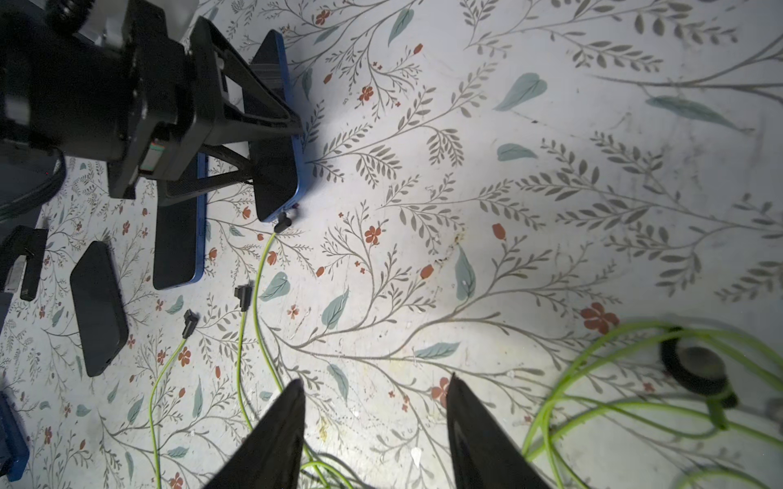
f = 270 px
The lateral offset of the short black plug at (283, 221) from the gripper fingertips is 81 millimetres to the left.
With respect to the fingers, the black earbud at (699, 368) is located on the right.
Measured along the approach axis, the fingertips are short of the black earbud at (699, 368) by 24 millimetres.
